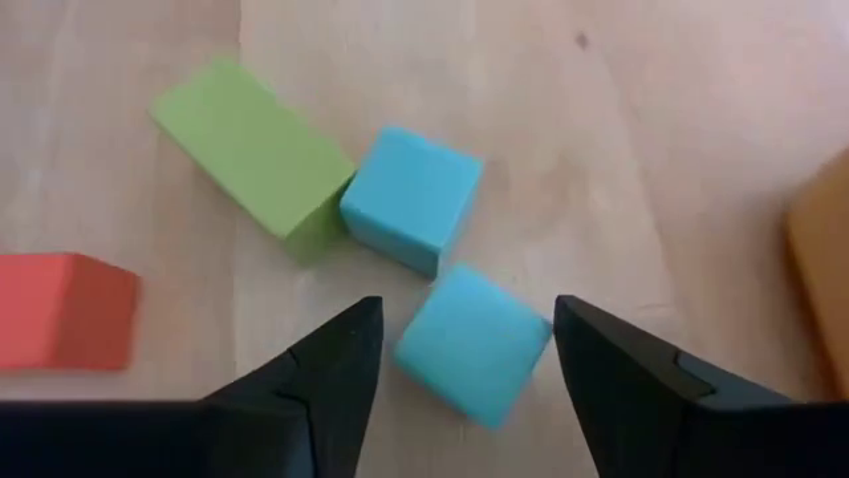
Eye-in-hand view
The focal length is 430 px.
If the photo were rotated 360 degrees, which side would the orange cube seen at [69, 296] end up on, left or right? left
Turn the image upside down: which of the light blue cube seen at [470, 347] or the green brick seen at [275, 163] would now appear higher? the light blue cube
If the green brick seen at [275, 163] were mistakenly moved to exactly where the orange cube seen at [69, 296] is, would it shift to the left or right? left
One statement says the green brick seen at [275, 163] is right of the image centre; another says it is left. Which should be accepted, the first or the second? the second
